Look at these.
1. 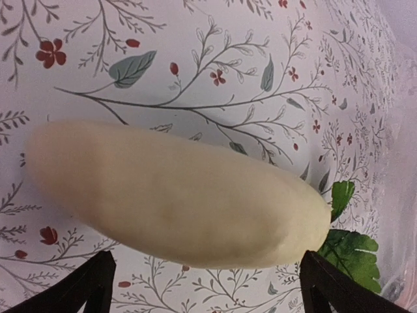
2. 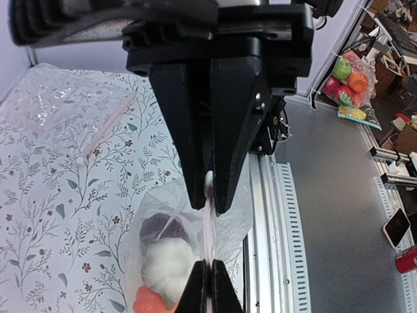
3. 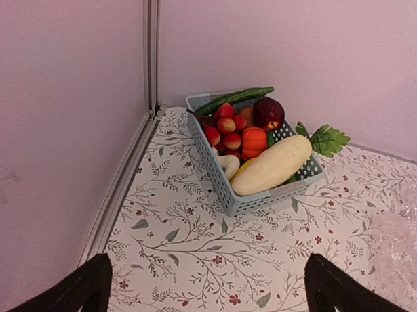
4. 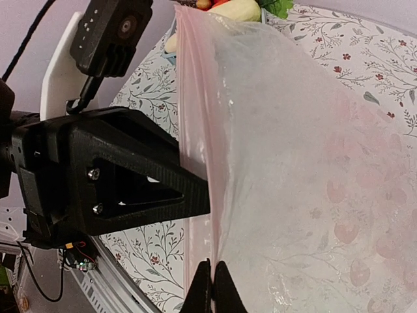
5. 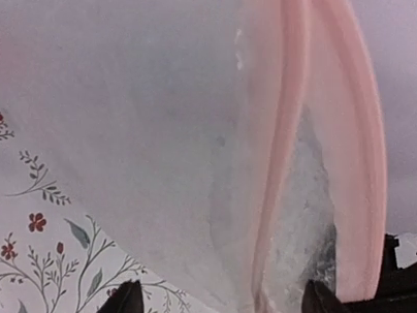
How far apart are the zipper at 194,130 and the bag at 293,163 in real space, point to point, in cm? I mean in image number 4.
Just about 24.1 cm.
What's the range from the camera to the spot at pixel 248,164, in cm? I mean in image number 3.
About 39.6 cm from the camera.
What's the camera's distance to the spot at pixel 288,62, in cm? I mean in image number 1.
Depth: 18.7 cm.
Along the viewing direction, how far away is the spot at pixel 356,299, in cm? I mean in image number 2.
It's roughly 36.2 cm from the lens.
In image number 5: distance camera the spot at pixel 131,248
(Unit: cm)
It's about 31.7 cm away.
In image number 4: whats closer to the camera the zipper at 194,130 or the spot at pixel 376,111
It's the zipper at 194,130.
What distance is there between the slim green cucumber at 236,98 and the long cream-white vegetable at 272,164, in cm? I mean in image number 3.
They're about 22.2 cm apart.
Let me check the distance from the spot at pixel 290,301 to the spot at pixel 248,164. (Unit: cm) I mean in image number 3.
Around 25.6 cm.
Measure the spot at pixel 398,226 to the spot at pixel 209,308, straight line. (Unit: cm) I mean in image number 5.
55.1 cm
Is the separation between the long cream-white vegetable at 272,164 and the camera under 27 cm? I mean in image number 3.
nope
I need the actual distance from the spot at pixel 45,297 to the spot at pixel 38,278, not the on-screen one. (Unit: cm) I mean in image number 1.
It comes to 7.7 cm.
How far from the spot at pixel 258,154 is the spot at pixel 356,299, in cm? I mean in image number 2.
I'd say 42.4 cm.
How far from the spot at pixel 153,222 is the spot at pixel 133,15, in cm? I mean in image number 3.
Approximately 41.5 cm.
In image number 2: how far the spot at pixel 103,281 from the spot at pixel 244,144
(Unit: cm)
That's roughly 34.5 cm.
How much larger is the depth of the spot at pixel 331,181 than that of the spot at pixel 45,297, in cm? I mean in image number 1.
Estimated 19.2 cm.
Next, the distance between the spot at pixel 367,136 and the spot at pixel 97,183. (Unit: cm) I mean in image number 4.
Estimated: 34.7 cm.
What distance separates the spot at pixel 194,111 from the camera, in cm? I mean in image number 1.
14.3 cm, roughly.
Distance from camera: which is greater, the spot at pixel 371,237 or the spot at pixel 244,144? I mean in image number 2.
The spot at pixel 371,237 is the more distant one.
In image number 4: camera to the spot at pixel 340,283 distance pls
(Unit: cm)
About 22.6 cm from the camera.
